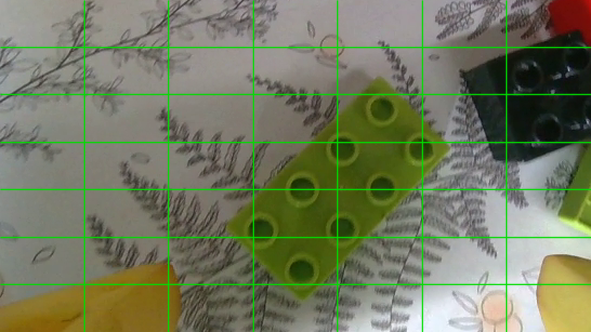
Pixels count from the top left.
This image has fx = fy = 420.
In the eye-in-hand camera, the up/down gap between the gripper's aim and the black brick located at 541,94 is 2.8 centimetres up.
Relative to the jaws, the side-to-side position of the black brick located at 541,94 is 5.3 centimetres to the right.
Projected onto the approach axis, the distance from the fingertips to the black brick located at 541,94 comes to 4.3 centimetres.
